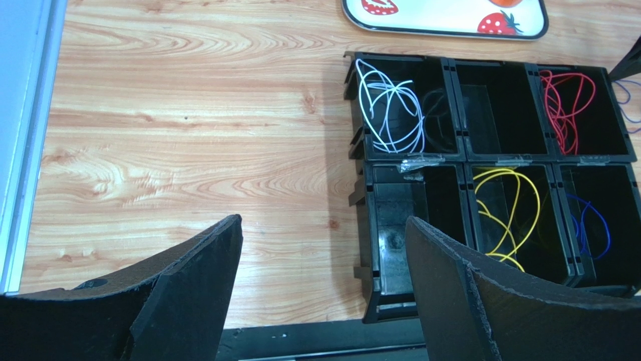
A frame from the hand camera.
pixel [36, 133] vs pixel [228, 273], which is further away pixel [36, 133]
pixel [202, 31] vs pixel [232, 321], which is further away pixel [202, 31]
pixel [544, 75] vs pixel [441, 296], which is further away pixel [544, 75]
